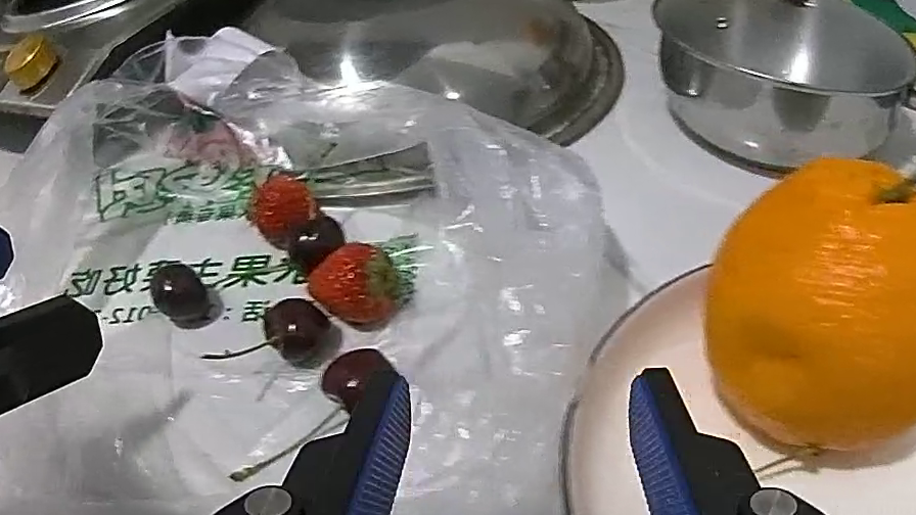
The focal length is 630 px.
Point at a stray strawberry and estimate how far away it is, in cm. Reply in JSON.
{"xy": [360, 285], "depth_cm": 24.3}
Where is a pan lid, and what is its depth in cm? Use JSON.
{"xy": [820, 41], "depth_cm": 34.9}
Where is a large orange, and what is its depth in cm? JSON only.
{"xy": [836, 314], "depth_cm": 15.2}
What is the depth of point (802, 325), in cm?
15.8
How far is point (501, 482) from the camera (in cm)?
16.6
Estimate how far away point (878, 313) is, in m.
0.15
